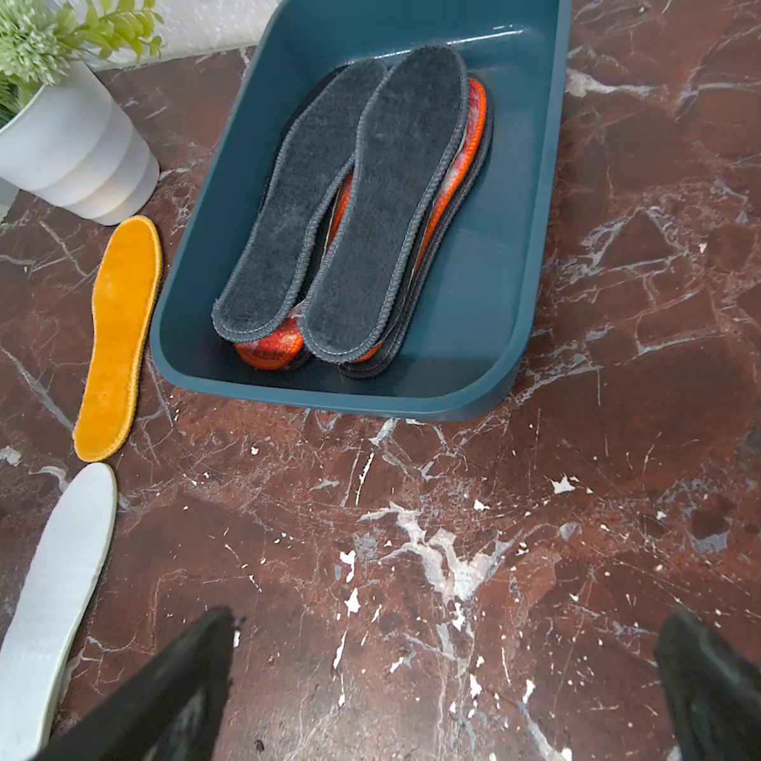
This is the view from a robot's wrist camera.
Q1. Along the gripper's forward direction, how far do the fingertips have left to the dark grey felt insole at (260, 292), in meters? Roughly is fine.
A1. 0.23 m more.

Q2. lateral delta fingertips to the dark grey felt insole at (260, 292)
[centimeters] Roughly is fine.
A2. Roughly 13 cm to the left.

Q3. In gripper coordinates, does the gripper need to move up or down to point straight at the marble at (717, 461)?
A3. Move down.

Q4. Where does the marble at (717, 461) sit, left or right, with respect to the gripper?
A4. That's right.

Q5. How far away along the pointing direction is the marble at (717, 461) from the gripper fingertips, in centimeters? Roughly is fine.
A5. The marble at (717, 461) is 13 cm ahead.

